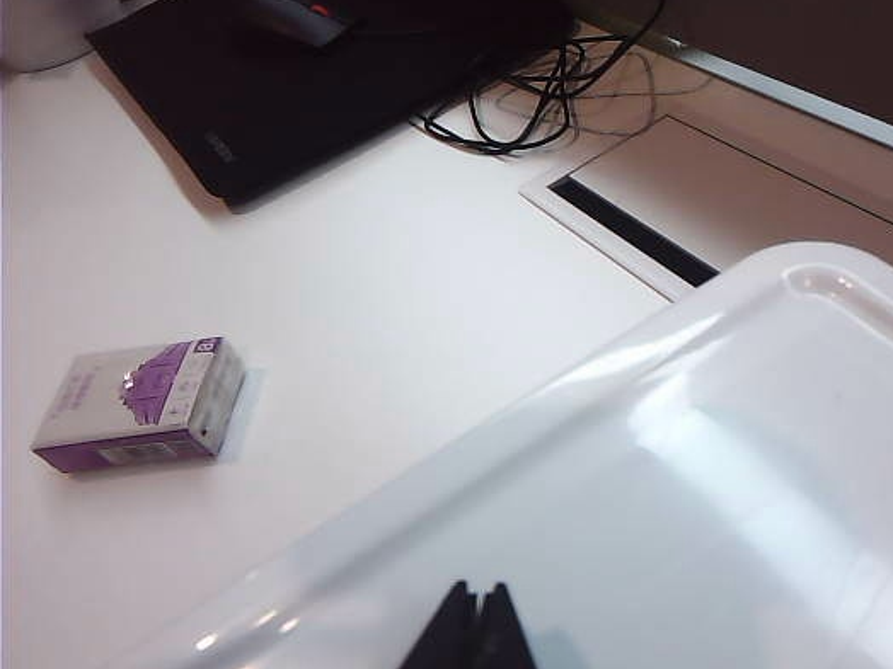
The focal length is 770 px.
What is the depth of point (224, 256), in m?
0.458
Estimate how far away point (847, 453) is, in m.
0.261
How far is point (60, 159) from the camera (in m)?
0.581
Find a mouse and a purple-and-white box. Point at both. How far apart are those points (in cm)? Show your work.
Mouse: at (282, 11), depth ≈ 58.3 cm
Purple-and-white box: at (157, 402), depth ≈ 34.0 cm
Offset across the image ≈ 26.7 cm
Depth offset = 58.3 - 34.0 = 24.3 cm
Total distance = √(offset across the image² + depth offset²) = √(26.7² + 24.3²) = 36.1 cm
